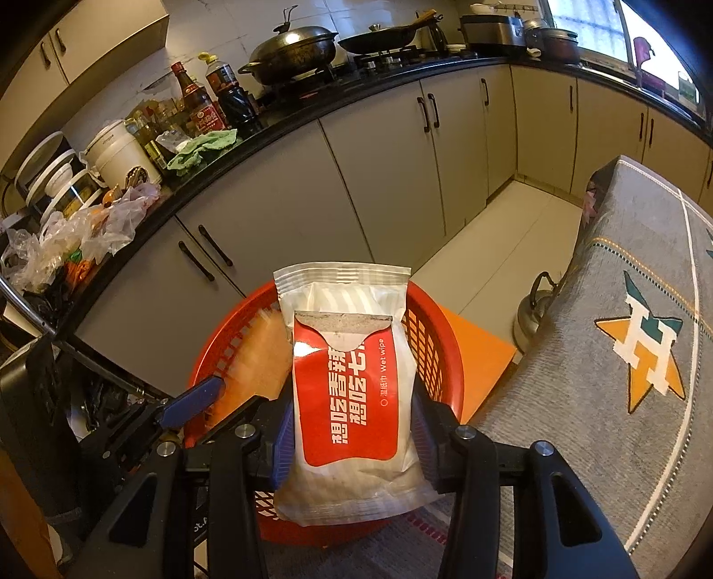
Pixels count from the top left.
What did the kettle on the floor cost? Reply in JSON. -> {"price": null, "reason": "can't tell from the photo"}
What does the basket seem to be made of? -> It seems to be made of plastic.
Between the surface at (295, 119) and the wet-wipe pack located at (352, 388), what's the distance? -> Around 619 millimetres
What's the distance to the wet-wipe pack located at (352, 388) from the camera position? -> Around 101 millimetres
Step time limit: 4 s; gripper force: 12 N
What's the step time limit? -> The step time limit is 4 s.
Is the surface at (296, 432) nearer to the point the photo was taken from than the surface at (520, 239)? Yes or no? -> Yes
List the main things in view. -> Gripper, white and red packet, basket, cabinets, pans, bottles, kettle, patterned cloth
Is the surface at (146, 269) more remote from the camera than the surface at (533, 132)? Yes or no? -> No
